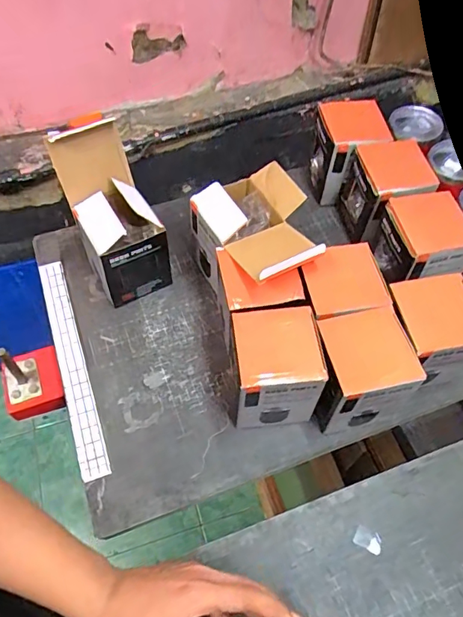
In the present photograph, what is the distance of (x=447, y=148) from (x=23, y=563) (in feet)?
2.328

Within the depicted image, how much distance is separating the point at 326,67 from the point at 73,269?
79.0 cm

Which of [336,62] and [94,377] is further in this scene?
[336,62]

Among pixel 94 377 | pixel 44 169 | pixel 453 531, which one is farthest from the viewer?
pixel 44 169

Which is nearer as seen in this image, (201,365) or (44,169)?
(201,365)

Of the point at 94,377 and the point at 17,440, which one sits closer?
the point at 94,377

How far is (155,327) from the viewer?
654 mm

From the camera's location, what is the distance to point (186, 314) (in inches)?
26.08

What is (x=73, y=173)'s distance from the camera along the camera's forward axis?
0.594 meters

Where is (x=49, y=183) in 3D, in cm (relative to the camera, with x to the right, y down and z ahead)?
(-38.5, -26.4, 101.8)

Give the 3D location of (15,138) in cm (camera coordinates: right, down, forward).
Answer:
(-45.5, -35.7, 101.5)

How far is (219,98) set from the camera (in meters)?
1.092

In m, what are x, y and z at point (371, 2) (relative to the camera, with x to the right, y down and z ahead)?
(0.295, -0.642, 1.013)

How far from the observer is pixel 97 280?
2.259ft

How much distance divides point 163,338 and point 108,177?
21.9cm

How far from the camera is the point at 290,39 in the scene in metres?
1.036

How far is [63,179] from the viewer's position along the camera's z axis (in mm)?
595

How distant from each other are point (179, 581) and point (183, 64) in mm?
960

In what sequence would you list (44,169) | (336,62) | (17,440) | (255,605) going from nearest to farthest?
(255,605), (44,169), (336,62), (17,440)

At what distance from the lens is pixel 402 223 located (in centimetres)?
60.0

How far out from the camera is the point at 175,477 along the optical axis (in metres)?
0.550

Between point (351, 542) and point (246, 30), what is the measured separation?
95.2 cm
